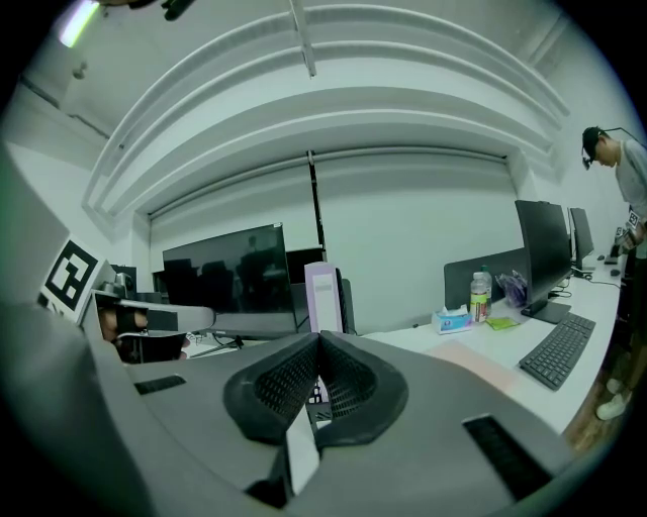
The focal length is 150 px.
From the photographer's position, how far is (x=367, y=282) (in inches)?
32.89

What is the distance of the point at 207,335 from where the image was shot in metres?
0.600

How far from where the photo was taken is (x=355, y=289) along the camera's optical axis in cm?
84.3

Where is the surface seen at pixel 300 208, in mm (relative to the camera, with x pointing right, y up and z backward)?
(-129, 288, -893)

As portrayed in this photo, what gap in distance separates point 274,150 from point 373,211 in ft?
2.310

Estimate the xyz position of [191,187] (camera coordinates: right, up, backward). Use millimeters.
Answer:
(-1014, 536, -911)

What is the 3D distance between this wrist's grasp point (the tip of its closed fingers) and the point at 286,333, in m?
0.418

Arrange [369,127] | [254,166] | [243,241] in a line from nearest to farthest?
[243,241]
[369,127]
[254,166]

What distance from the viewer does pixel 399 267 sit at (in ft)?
2.671

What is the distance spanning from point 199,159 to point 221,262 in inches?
34.78

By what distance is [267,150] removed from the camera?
2.585 ft

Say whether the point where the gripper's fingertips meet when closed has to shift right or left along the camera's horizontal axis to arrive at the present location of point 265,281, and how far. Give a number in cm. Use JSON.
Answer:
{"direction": "left", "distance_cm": 17.1}

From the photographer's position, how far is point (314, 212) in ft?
2.899

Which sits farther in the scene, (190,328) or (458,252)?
(458,252)

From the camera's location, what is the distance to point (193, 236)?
982mm

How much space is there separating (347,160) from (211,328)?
3.742ft

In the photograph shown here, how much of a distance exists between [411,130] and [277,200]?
3.110ft

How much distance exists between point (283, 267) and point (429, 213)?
89.5 centimetres

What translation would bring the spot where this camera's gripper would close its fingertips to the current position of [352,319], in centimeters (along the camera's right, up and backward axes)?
(12.3, -19.1, -44.6)

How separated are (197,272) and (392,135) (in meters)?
1.233

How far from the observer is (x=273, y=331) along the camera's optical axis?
460 mm

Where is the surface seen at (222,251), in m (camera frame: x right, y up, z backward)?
(-0.341, 0.014, -0.471)

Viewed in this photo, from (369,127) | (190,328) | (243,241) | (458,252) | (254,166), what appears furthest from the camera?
(254,166)

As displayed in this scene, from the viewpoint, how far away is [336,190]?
0.875 m

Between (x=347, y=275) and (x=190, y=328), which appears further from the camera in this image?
(x=347, y=275)

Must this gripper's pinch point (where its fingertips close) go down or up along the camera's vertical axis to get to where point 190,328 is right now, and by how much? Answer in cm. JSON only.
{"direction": "down", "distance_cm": 2.0}

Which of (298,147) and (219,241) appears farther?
(298,147)
